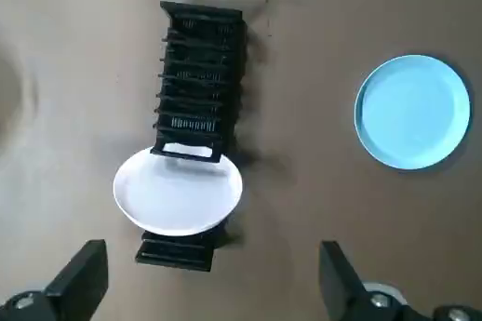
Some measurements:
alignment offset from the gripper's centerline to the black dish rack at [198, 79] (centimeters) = left 5.1, up 6.7
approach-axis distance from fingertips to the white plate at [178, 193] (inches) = 14.6
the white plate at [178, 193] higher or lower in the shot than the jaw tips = higher
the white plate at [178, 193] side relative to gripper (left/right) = left
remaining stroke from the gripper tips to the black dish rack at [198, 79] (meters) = 0.418
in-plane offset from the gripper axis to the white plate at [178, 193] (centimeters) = left 7.9, down 10.1
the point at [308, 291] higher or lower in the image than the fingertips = lower
